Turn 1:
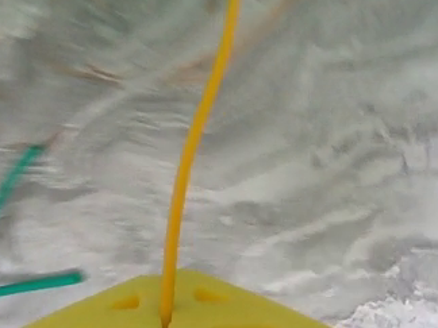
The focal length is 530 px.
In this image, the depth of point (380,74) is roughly 118 millimetres.
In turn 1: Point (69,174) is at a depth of 151 millimetres.
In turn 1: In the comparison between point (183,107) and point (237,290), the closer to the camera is point (237,290).
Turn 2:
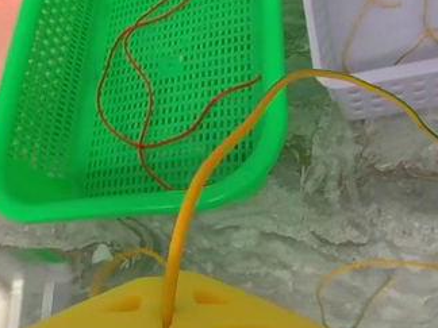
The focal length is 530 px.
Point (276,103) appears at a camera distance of 370 millimetres.
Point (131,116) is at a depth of 525 millimetres.
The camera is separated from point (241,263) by 437 millimetres.
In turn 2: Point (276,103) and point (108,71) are 255 millimetres apart.
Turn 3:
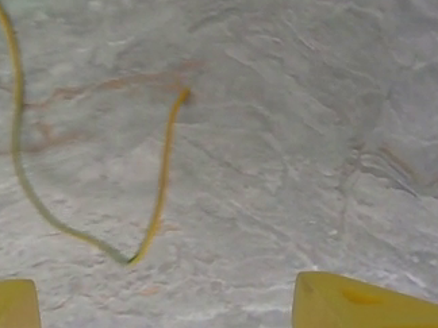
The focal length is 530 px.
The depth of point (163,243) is 180 millimetres.
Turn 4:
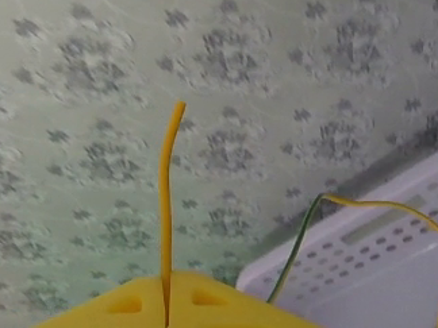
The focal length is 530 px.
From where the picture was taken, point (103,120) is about 348 millimetres away.
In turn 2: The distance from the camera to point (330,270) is 413 millimetres.
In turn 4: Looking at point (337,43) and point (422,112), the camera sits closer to point (337,43).
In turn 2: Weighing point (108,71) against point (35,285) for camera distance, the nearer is point (35,285).
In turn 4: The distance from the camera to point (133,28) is 301 millimetres.
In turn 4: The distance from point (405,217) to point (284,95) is 133 millimetres.
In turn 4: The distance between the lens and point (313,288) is 466 millimetres.
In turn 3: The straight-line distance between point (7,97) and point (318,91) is 110 millimetres.
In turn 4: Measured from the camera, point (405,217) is 411 millimetres away.
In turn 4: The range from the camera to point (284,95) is 369 millimetres.
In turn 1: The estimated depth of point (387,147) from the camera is 120 millimetres.
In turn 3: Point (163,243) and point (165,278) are 12 millimetres apart.
